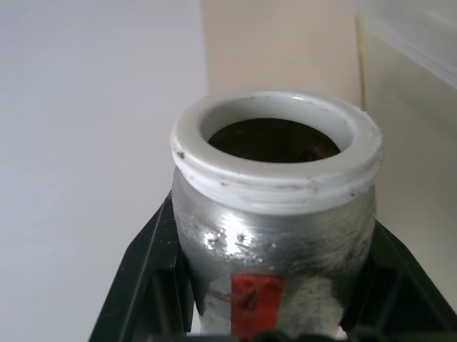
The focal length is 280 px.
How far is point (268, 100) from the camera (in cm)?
6.4
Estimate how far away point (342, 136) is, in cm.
6.1
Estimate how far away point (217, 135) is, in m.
0.067
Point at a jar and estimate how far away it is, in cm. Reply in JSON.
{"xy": [289, 224], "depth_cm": 5.2}
